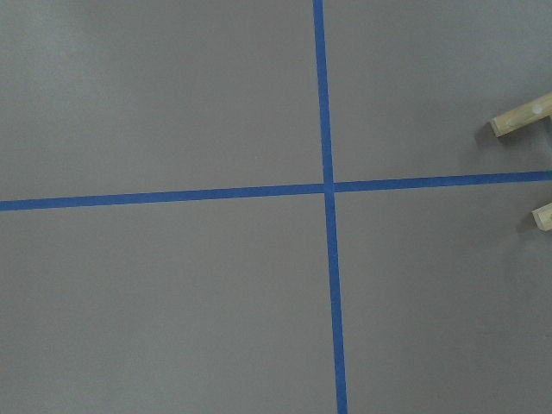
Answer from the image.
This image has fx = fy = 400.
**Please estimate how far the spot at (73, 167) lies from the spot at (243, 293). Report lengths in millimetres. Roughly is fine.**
roughly 218 mm

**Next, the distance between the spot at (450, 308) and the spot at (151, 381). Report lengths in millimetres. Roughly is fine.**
roughly 311 mm

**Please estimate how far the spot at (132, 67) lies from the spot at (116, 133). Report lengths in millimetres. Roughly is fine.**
roughly 71 mm

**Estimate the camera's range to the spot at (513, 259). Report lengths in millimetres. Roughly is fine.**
roughly 403 mm

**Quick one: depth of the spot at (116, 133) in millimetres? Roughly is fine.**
roughly 414 mm

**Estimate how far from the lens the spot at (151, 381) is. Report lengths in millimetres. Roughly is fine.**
roughly 404 mm

